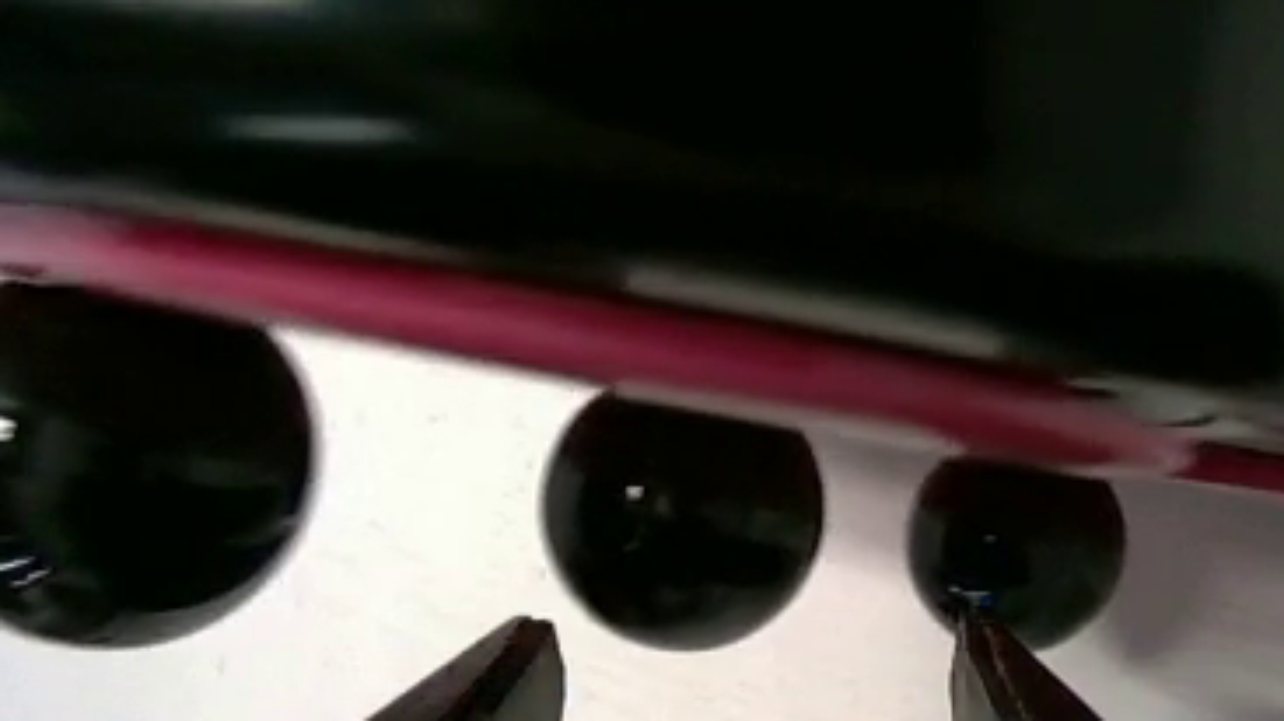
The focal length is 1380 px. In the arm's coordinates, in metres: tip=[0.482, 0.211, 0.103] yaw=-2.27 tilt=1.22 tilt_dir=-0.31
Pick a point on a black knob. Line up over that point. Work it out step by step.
Black knob: pixel (99, 449)
Spot straight below the gripper: (754, 656)
Gap right in the image ≈ 0.007 m, after correcting for the viewing angle (in raw pixels, the point is left of the landing spot)
Gap up in the image ≈ 0.011 m
Image right, in the arm's axes = (cos(yaw), sin(yaw)) = (cos(-2.27), sin(-2.27)) = (-0.644, -0.765)
Image up, in the arm's axes = (-sin(yaw), cos(yaw)) = (0.765, -0.644)
Move = gap right × image right + gap up × image up = 0.007 × (-0.644, -0.765) + 0.011 × (0.765, -0.644) = (0.004, -0.012) m
Target = tip + move = (0.482, 0.211) + (0.004, -0.012) = (0.486, 0.199) m
Length of the move = √(0.004² + (-0.012)²) = 0.013 m
Lined up before moving (within 0.02 m)? 0.013 < 0.02, so yes
